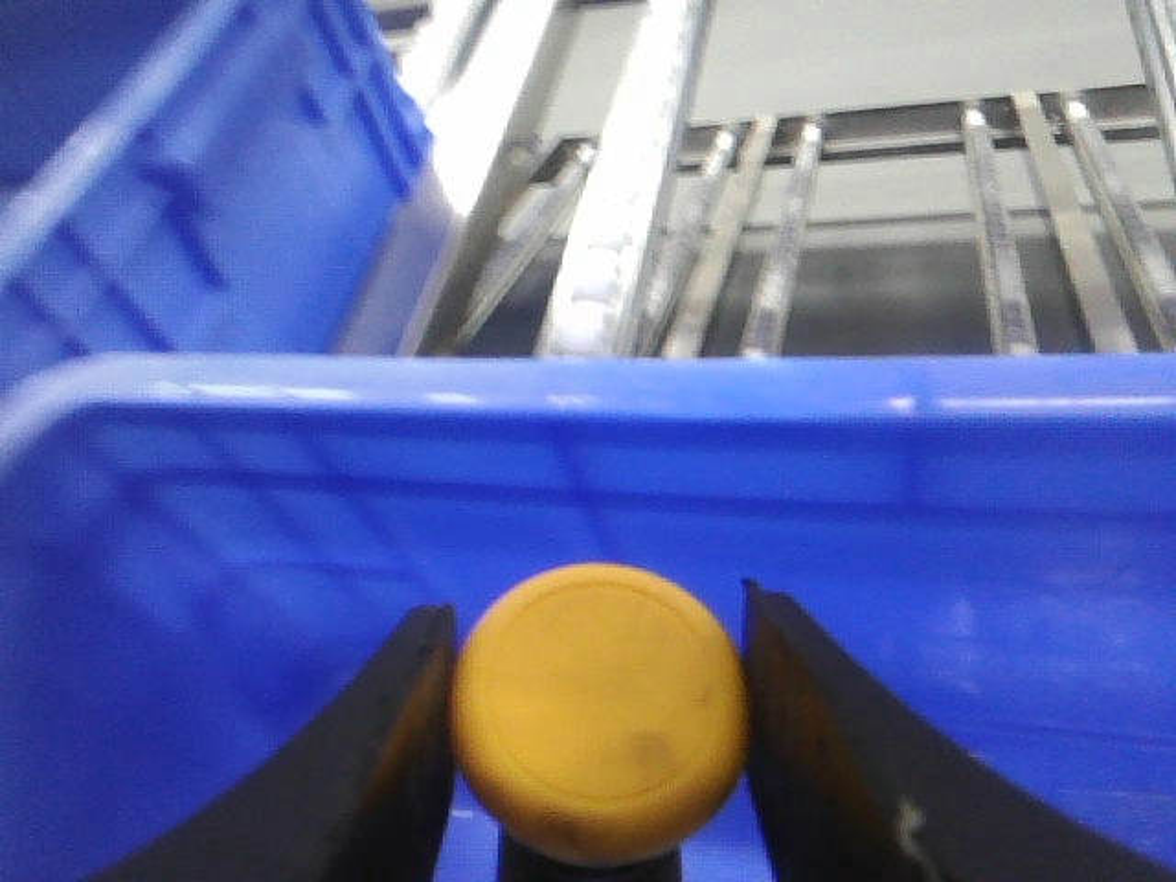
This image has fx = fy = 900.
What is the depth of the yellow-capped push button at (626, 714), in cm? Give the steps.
Physical size ~ 3.5 cm
Opposite edges: (454, 714), (745, 714)
Size in the image = 745 - 454 = 291 px
Depth = focal length * physical size / size in the image = 900 * 3.5 / 291 = 10.8 cm
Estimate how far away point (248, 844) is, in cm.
6.7
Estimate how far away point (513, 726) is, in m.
0.106
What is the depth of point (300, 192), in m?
0.414
